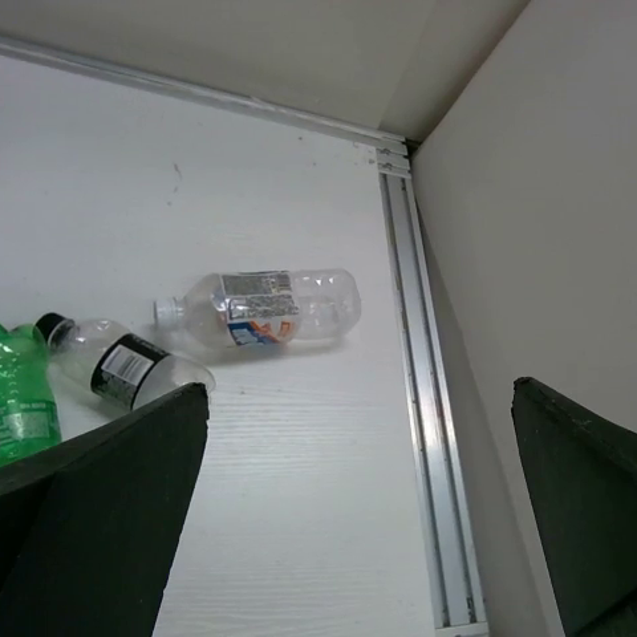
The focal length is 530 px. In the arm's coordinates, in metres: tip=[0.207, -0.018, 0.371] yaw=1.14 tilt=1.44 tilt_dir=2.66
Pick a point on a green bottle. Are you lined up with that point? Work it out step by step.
Green bottle: pixel (11, 424)
Going straight down, the gripper lands at: (212, 560)
Offset right in the image ≈ -0.159 m
Offset up in the image ≈ 0.073 m
Image right, in the arm's axes = (cos(yaw), sin(yaw)) = (cos(1.14), sin(1.14)) = (0.418, 0.909)
Image up, in the arm's axes = (-sin(yaw), cos(yaw)) = (-0.909, 0.418)
Move = offset right × image right + offset up × image up = -0.159 × (0.418, 0.909) + 0.073 × (-0.909, 0.418) = (-0.133, -0.114) m
Goal = tip + move = (0.207, -0.018) + (-0.133, -0.114) = (0.074, -0.132) m
Distance to move = √((-0.133)² + (-0.114)²) = 0.175 m
Lined up (within 0.02 m)? 0.175 ≥ 0.02, so no
